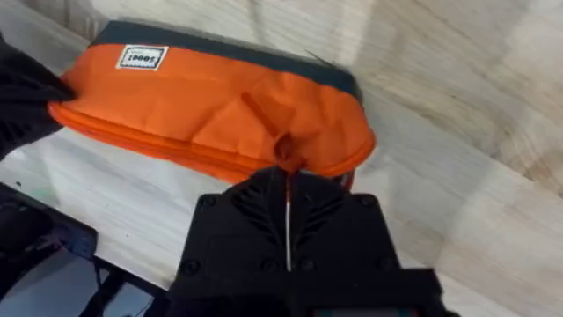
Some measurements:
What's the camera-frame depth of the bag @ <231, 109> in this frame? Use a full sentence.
The camera sees the bag @ <231, 109> at a depth of 20.6cm.
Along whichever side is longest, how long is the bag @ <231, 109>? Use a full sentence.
Physically, the bag @ <231, 109> is about 22.7cm in length.
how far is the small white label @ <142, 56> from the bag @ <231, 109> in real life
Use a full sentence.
The direct distance between the bag @ <231, 109> and the small white label @ <142, 56> works out to 8.2cm.
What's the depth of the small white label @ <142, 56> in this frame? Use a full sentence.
The small white label @ <142, 56> sits 22.9cm from the camera.
